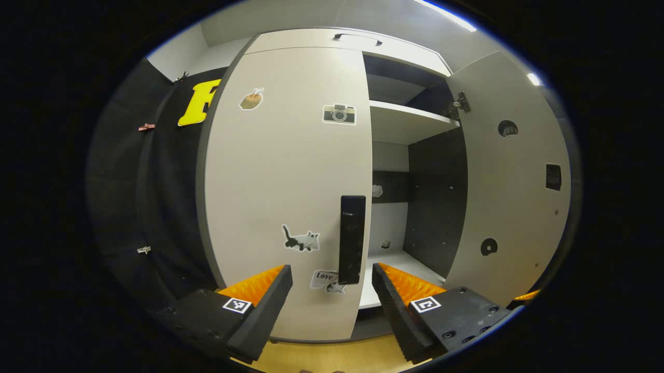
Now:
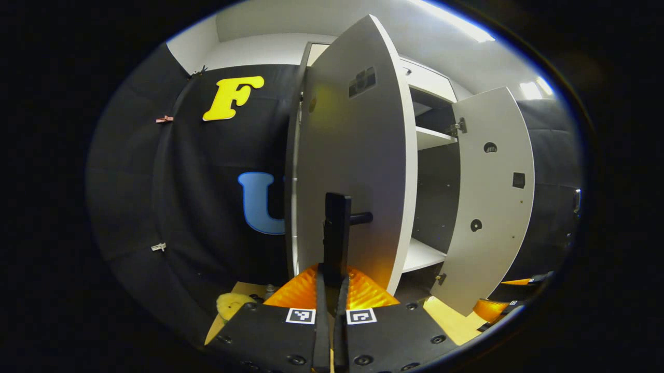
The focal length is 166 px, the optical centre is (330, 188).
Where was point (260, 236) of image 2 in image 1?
hidden
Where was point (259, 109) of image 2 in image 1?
hidden
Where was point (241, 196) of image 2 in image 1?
hidden
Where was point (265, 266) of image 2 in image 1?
hidden
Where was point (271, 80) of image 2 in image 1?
hidden
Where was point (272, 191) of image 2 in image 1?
hidden
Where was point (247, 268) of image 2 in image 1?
hidden
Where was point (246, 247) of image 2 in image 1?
hidden
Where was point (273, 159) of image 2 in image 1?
hidden
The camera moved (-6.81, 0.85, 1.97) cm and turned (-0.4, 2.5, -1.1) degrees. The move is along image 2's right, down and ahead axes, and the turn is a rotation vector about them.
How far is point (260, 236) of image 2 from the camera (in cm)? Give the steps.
Match in image 1: hidden, so can't triangulate
Estimated depth ~ 54.2 cm
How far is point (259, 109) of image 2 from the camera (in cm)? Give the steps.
Match in image 1: hidden, so can't triangulate
Estimated depth ~ 51.7 cm
